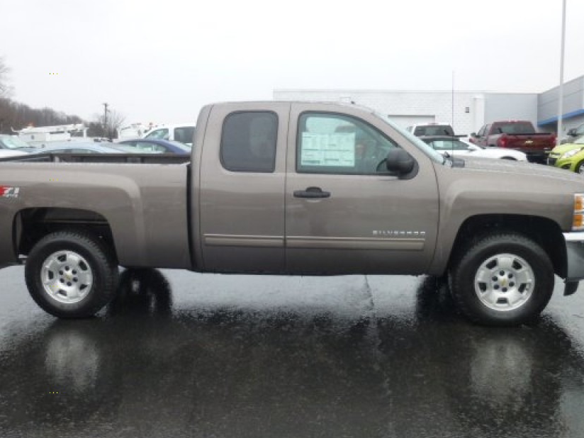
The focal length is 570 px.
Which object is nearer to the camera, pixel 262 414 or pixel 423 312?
pixel 262 414

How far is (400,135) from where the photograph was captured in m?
4.90

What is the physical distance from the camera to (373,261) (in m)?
4.87

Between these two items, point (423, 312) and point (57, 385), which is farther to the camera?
point (423, 312)

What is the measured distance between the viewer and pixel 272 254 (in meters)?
4.89

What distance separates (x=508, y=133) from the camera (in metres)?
23.0

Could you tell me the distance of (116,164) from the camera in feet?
16.2

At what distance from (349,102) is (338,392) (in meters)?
2.73

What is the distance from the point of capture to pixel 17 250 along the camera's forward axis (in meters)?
5.13

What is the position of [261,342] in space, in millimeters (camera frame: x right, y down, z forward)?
(-244, 995, 4652)

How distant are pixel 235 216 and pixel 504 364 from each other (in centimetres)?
235

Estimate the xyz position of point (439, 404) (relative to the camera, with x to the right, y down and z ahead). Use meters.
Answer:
(0.93, 1.17, 3.70)

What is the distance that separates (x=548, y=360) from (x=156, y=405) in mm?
2841

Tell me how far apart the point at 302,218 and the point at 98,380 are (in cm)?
200

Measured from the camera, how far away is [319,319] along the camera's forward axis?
5.20 meters

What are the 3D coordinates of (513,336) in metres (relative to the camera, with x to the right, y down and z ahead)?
(1.82, 0.96, 4.82)

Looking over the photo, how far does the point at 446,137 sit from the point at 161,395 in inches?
631

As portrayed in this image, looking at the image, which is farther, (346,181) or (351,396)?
(346,181)

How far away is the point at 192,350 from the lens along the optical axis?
4.49 metres

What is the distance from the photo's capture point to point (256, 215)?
4.81 metres

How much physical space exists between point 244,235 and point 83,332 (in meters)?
1.61
